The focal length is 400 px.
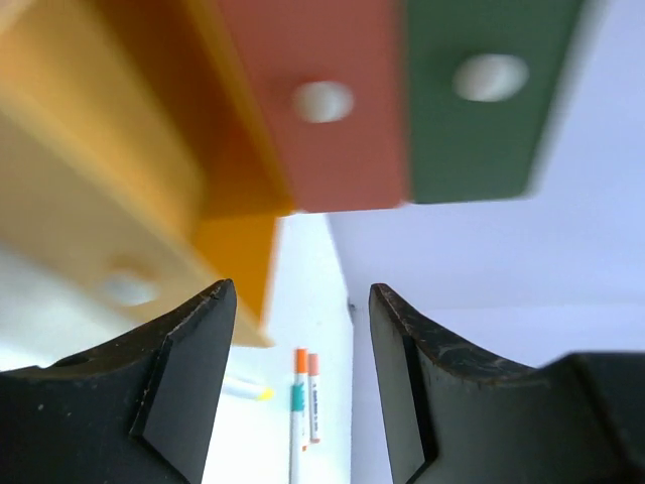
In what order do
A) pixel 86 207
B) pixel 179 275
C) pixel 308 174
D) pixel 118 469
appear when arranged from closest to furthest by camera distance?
pixel 118 469 < pixel 86 207 < pixel 179 275 < pixel 308 174

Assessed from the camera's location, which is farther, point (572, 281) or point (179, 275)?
point (572, 281)

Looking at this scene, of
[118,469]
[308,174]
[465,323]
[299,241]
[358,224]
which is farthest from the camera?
[465,323]

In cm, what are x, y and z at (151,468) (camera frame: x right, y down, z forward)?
(-3.3, 4.5, 7.9)

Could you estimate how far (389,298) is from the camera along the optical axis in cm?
12.0

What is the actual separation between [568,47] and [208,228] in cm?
22.3

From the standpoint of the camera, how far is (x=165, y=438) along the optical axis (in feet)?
0.270

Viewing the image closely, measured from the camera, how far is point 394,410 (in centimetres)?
9.8

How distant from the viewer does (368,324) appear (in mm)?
1111

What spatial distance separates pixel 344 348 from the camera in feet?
2.830

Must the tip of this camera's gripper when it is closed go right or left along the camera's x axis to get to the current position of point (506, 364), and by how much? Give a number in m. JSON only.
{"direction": "right", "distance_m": 0.040}

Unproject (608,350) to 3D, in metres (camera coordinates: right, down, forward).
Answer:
(0.701, 0.250, 0.935)

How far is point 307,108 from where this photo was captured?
18.6 centimetres

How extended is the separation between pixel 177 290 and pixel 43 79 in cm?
10.4

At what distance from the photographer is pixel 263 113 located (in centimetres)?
19.5

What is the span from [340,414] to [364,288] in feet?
1.167

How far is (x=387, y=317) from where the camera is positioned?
108 millimetres

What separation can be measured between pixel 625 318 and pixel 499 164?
103.8cm

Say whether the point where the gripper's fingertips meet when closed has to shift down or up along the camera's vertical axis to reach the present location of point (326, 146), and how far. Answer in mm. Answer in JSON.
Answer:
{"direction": "up", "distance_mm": 69}

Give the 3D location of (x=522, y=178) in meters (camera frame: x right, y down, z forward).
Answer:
(0.113, -0.036, 0.215)

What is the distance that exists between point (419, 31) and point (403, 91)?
0.089ft

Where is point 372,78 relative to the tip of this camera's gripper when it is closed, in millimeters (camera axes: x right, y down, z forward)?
(31, -91, 25)

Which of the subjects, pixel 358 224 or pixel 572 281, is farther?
pixel 572 281

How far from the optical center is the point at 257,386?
37.1 centimetres

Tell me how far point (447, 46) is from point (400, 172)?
7.3 centimetres

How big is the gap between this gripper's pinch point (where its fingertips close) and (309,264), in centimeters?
44.8

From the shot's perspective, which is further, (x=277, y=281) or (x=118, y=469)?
(x=277, y=281)
